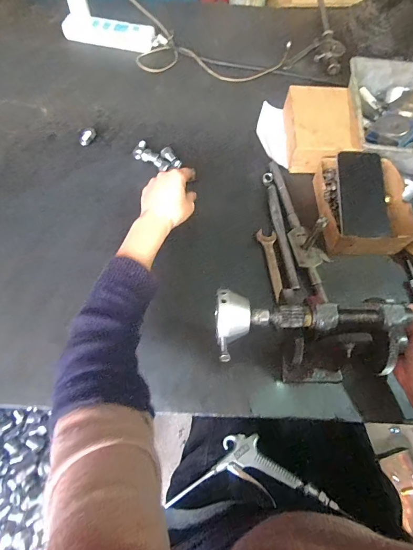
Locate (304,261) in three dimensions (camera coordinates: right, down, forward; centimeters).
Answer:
(15.8, -2.2, 52.7)

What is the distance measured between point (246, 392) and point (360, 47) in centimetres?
85.0

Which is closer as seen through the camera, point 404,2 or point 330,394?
point 330,394

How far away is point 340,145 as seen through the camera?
0.583 metres

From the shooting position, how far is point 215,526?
1.458 feet

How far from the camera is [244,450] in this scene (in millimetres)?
521

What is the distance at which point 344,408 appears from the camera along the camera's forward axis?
44.8 cm

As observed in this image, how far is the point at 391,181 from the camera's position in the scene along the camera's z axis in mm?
559

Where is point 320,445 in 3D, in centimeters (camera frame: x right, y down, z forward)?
(17.5, 26.1, 50.1)

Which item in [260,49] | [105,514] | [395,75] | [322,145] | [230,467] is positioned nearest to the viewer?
[105,514]

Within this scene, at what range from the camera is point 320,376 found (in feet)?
1.501

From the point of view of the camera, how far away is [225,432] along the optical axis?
1.776ft

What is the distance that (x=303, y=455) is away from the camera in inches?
19.71

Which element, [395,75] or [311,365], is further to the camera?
[395,75]

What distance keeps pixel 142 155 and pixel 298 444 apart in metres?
0.564

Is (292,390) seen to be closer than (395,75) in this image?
Yes

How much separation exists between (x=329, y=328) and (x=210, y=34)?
76.4 centimetres

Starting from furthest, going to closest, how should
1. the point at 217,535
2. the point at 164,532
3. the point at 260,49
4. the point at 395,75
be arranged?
the point at 260,49 > the point at 395,75 > the point at 217,535 > the point at 164,532

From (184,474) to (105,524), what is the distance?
0.396m

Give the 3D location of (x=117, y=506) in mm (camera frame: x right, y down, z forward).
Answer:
(-55, 143, 203)

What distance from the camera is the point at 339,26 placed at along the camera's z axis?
2.692 feet

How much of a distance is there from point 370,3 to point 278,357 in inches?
34.69

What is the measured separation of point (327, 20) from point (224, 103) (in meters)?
0.390
